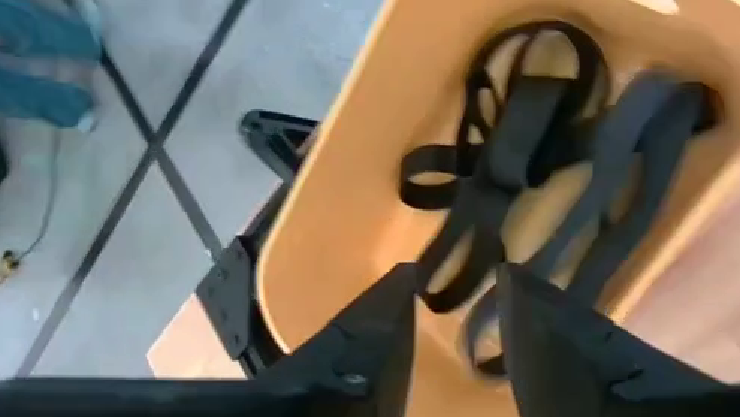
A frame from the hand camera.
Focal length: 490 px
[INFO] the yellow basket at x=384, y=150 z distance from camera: 23.0 cm
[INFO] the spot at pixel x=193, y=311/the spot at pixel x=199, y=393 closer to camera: the spot at pixel x=199, y=393
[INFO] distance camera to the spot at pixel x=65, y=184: 225.5 cm
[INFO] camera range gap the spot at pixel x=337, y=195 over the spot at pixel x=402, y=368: 15.0 cm
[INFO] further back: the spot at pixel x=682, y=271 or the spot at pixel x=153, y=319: the spot at pixel x=153, y=319
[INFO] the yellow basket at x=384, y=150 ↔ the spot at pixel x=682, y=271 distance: 14.2 cm
